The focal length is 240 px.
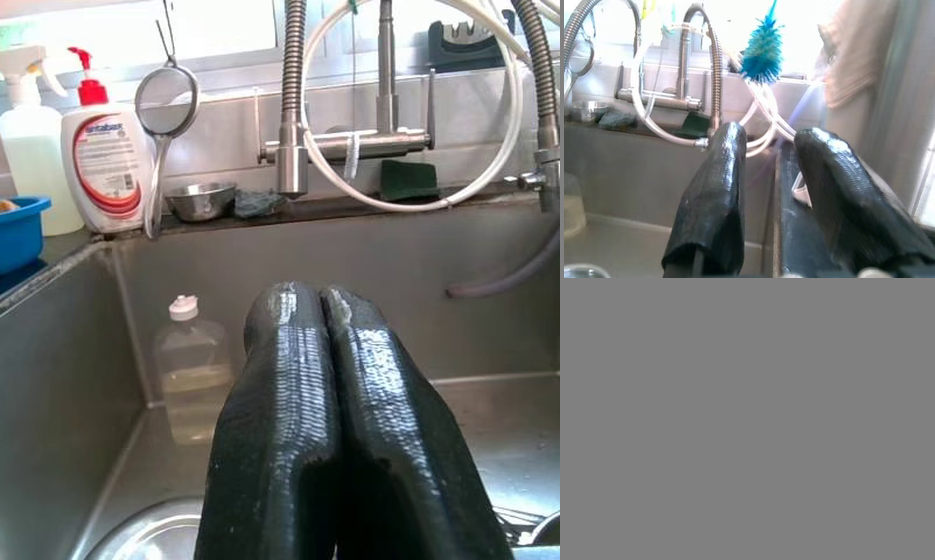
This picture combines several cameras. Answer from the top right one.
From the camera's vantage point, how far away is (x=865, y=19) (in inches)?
11.71

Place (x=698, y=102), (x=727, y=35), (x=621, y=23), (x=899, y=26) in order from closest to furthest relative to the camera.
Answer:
1. (x=899, y=26)
2. (x=727, y=35)
3. (x=698, y=102)
4. (x=621, y=23)

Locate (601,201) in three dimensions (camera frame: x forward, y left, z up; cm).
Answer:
(52.3, 33.6, -15.2)

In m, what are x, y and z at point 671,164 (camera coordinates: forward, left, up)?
(0.472, 0.159, -0.062)

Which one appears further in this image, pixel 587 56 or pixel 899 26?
pixel 587 56

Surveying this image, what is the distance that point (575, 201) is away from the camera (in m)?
0.49

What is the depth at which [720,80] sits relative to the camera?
0.33 meters

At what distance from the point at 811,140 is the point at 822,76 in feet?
1.25

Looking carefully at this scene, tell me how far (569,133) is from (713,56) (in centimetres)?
38.3

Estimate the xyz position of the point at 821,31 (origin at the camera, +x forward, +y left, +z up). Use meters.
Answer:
(0.348, -0.107, 0.154)

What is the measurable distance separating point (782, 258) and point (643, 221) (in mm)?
441

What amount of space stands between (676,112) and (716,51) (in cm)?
21.2

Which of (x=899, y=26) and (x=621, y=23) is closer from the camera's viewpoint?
(x=899, y=26)

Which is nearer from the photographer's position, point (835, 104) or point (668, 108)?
point (835, 104)

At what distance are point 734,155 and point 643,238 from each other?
529 millimetres

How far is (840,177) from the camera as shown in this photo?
0.06 m

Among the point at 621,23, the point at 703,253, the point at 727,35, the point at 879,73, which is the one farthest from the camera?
the point at 621,23

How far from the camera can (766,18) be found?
12.92 inches

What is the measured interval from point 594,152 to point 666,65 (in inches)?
9.47

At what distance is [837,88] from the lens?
12.55 inches

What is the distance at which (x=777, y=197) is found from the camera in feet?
0.92

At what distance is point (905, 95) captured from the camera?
8.51 inches

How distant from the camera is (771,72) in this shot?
0.33 m
